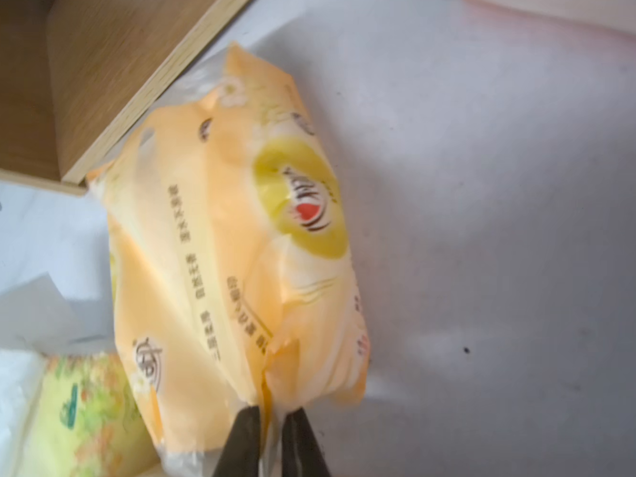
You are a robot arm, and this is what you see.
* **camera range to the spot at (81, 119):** 201 millimetres
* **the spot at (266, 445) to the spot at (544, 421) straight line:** 74 millimetres
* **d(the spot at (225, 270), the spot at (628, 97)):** 111 millimetres
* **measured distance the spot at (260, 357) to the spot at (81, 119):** 216 millimetres
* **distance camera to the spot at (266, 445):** 81 millimetres
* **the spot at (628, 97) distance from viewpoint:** 91 millimetres
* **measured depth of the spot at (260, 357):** 86 millimetres
